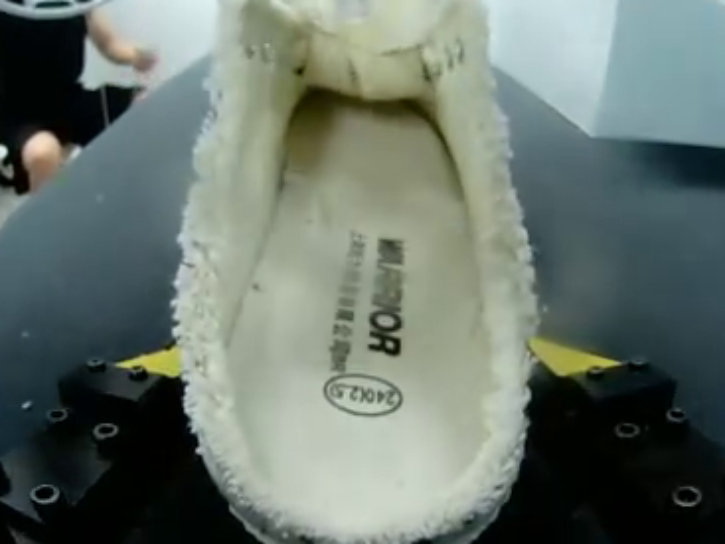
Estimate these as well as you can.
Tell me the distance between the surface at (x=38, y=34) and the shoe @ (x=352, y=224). 124.4 centimetres
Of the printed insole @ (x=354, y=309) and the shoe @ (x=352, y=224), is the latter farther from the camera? yes
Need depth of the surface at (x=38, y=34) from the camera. 75.7 centimetres
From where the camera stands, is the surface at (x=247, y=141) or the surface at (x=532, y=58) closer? the surface at (x=247, y=141)
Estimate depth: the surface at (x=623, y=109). 27.2 centimetres
